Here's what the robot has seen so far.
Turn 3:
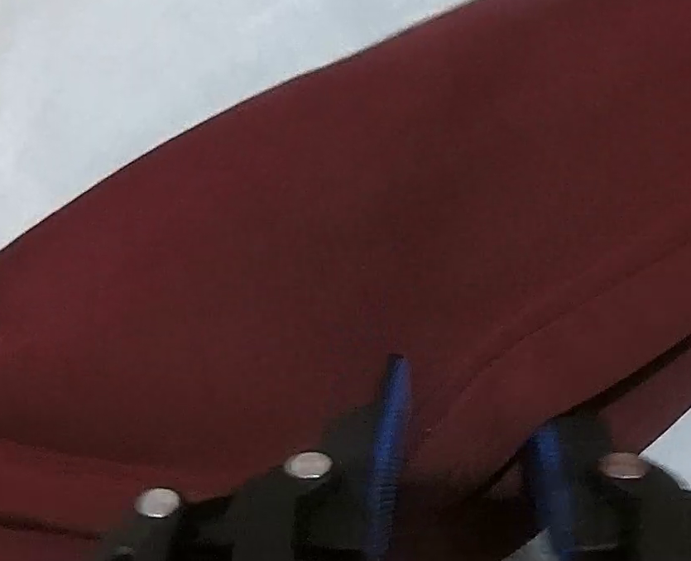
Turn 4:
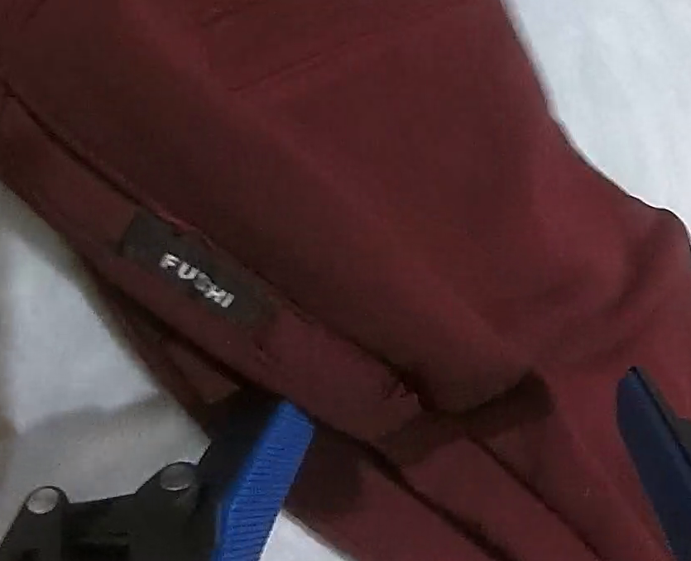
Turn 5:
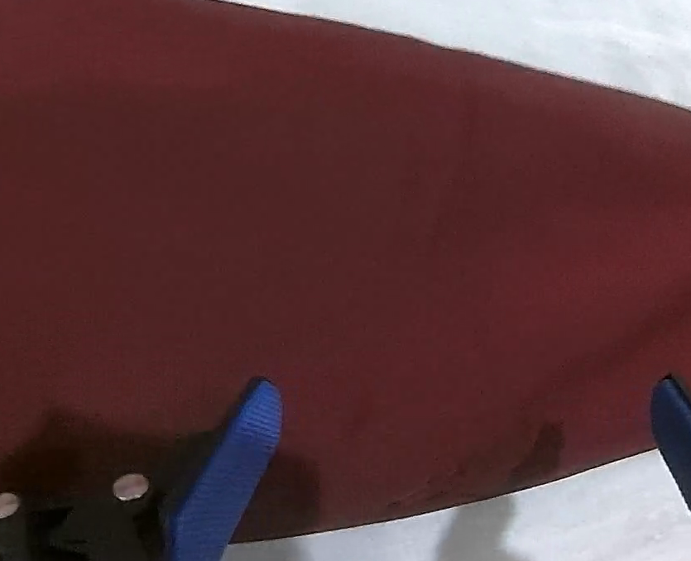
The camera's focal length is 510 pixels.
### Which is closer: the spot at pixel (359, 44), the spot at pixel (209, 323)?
Comparing the spot at pixel (359, 44) with the spot at pixel (209, 323), the nearer to the camera is the spot at pixel (209, 323).

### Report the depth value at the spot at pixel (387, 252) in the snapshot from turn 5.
The spot at pixel (387, 252) in the snapshot from turn 5 appears at a camera distance of 16.6 centimetres.

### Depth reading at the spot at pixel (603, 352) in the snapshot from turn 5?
Measured from the camera, the spot at pixel (603, 352) in the snapshot from turn 5 is 16.8 centimetres away.

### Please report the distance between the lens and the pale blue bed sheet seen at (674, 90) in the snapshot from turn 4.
The distance from the camera to the pale blue bed sheet seen at (674, 90) in the snapshot from turn 4 is 38.0 centimetres.

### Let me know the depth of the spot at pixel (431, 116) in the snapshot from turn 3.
The camera sees the spot at pixel (431, 116) in the snapshot from turn 3 at a depth of 14.7 centimetres.

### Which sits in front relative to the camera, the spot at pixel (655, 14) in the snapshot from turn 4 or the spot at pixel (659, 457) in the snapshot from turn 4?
Between the spot at pixel (655, 14) in the snapshot from turn 4 and the spot at pixel (659, 457) in the snapshot from turn 4, the lens is nearest to the spot at pixel (659, 457) in the snapshot from turn 4.

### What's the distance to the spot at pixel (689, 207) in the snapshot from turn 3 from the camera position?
The camera's distance to the spot at pixel (689, 207) in the snapshot from turn 3 comes out to 12.1 centimetres.

